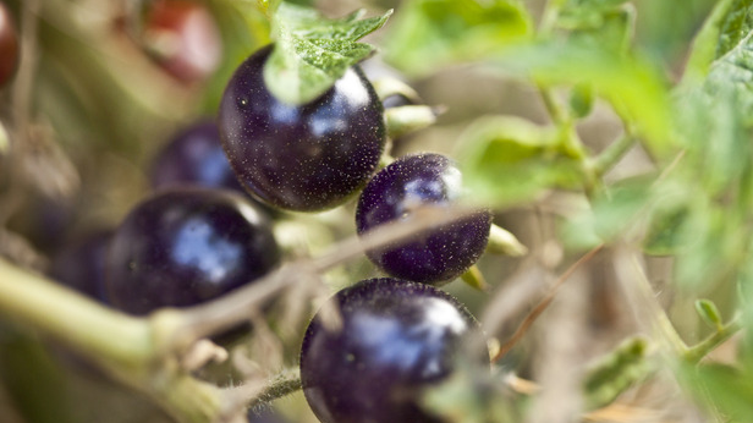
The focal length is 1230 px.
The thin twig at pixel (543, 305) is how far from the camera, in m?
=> Maybe 0.263 m.
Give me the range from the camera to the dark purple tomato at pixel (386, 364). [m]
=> I'd estimate 0.205 m.
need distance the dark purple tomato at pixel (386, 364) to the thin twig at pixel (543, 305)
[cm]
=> Looks like 6.5 cm.
